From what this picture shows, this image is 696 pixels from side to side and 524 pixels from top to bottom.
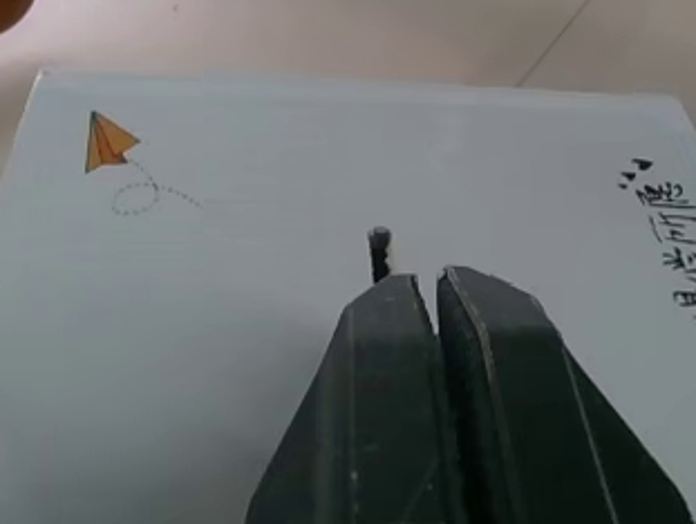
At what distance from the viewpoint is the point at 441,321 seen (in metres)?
0.087

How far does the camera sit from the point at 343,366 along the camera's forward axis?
77mm

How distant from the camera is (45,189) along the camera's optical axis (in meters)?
0.141

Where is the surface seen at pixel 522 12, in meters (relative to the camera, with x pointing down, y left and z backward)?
(-0.132, -0.092, -0.464)

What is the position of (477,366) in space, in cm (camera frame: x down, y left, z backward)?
(0.9, -1.1, -7.3)

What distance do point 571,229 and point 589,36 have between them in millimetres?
340

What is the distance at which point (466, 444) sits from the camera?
0.228ft

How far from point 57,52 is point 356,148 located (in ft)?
0.972

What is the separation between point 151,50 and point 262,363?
0.327m

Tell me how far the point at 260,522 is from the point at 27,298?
0.232 feet

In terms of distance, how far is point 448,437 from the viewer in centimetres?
6.8

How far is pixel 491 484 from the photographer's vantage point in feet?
0.211

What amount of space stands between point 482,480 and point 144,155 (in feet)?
0.326

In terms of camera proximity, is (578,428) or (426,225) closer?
(578,428)

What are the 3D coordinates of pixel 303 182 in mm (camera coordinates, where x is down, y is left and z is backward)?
(-13, 7, -145)

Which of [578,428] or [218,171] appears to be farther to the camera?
[218,171]

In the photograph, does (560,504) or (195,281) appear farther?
(195,281)

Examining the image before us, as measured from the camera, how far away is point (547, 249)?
14.1cm

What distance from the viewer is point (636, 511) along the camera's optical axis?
6.3 centimetres

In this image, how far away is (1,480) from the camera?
10.4cm

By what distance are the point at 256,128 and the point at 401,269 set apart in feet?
0.133
